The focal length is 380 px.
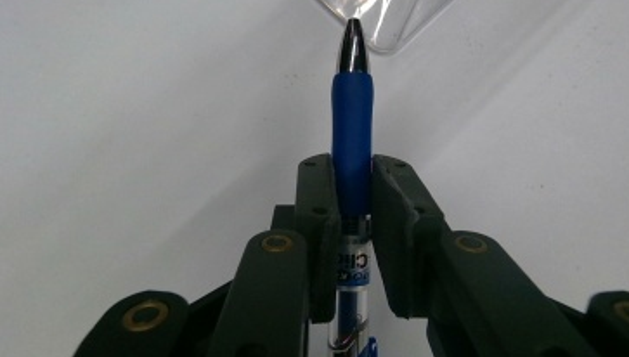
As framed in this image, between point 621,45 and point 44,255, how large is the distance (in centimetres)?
24.0

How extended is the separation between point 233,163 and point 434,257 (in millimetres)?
91

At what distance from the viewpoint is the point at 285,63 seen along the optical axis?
0.491ft

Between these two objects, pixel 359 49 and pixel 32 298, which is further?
pixel 32 298

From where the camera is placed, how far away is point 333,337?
8.8 cm

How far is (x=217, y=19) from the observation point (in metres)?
0.153

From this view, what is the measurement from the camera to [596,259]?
5.38 inches

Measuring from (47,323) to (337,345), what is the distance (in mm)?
109

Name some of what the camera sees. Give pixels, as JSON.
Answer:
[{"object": "clear plastic divided box", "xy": [392, 2]}]

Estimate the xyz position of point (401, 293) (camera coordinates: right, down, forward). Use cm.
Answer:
(1.8, 2.4, 7.7)

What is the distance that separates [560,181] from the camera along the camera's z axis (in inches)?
5.59

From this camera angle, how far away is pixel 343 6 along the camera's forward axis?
0.154m

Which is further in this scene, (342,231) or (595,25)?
(595,25)

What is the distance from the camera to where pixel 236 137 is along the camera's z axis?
0.144 meters

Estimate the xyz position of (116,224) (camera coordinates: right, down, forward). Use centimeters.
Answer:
(-7.2, 1.7, 13.9)

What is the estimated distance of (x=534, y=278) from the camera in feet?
0.445

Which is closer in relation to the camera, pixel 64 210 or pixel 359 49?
pixel 359 49
